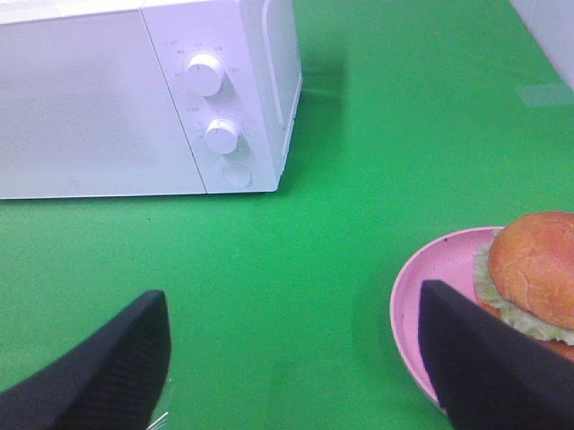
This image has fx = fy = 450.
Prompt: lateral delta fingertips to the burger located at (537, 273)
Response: Probably 17.8 centimeters right.

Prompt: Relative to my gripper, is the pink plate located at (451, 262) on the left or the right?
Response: From what I can see, right.

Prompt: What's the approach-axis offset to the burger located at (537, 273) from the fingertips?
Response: Still 17.3 centimeters.

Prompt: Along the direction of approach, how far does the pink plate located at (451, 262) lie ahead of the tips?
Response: 27.7 centimeters.

